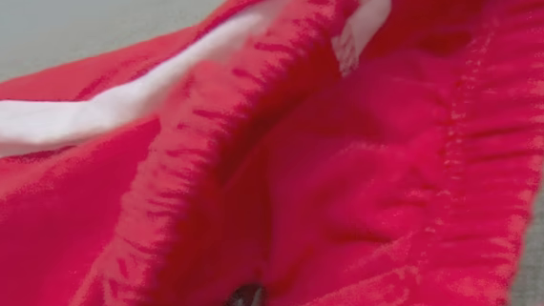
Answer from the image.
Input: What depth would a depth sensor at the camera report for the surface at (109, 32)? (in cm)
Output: 31.0
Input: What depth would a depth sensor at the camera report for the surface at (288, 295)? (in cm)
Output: 9.3
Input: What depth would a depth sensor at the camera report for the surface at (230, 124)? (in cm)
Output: 7.7
